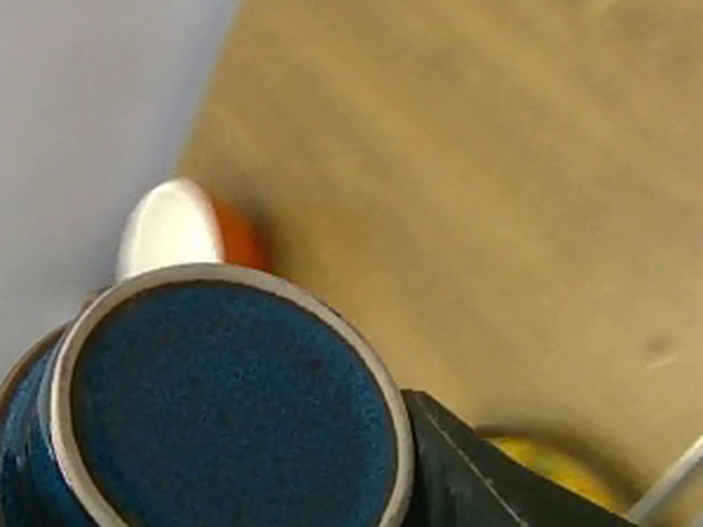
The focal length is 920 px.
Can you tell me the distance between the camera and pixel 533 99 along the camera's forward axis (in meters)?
0.41

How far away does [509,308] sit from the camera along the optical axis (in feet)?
1.39

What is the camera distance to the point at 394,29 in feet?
1.59

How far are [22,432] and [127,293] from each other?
0.02m

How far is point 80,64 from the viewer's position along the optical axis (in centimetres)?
62.5

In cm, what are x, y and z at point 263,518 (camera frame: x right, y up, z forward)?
(-1.0, -3.0, 10.8)

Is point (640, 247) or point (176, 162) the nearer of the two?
point (640, 247)

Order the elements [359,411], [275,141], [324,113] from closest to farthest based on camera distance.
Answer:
[359,411], [324,113], [275,141]

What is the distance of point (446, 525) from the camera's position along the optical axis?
109mm

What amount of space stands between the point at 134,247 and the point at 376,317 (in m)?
0.19

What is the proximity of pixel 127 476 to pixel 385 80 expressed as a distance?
1.332 feet

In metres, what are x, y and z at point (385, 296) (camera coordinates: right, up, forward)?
(0.016, -0.017, 0.486)

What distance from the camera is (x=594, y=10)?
0.39 m

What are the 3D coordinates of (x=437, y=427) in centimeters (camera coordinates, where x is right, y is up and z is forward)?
(1.1, -2.2, 12.5)

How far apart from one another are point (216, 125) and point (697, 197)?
34.7 centimetres

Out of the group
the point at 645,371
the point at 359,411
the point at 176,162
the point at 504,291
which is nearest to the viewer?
the point at 359,411

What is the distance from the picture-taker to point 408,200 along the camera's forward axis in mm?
473

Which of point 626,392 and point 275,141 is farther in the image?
point 275,141

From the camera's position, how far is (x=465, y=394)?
0.44 m

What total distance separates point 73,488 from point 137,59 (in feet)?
1.91

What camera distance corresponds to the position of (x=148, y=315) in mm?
121

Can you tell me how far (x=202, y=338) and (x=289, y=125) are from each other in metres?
0.44

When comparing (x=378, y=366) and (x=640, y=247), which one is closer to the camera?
(x=378, y=366)
